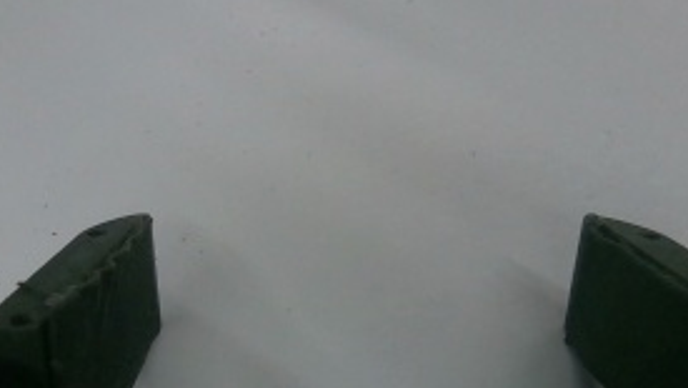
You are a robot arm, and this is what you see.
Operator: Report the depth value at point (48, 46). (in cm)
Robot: ~14.2 centimetres
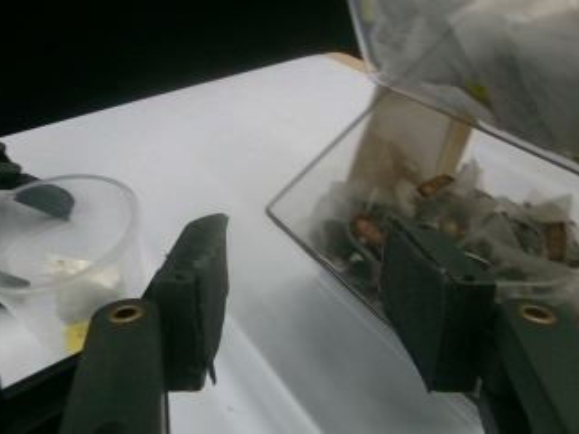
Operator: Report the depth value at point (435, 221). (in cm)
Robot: ~22.5 centimetres
